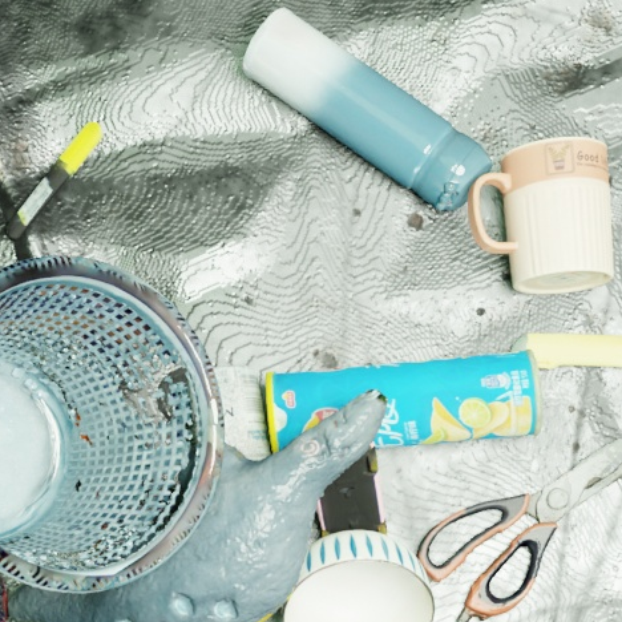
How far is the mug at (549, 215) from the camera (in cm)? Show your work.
Opposite edges: (540, 140), (539, 294)
Physical size across the line of sight ~ 12.2 cm
Apparent size = sqrt((540 - 539)**2 + (294 - 140)**2) = 154 px
Focal length ~ 1220 px
Depth = focal length * physical size / apparent size = 1220 * 12.2 / 154 = 96.6 cm
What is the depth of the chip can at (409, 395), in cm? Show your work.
Opposite edges: (267, 414), (536, 393)
Physical size across the line of sight ~ 21.4 cm
Apparent size = sqrt((536 - 267)**2 + (414 - 393)**2) = 270 px
Depth = focal length * physical size / apparent size = 1220 * 21.4 / 270 = 96.7 cm
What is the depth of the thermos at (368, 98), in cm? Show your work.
Opposite edges: (254, 33), (470, 186)
Physical size across the line of sight ~ 21.9 cm
Apparent size = sqrt((470 - 254)**2 + (186 - 33)**2) = 265 px
Depth = focal length * physical size / apparent size = 1220 * 21.9 / 265 = 100.8 cm
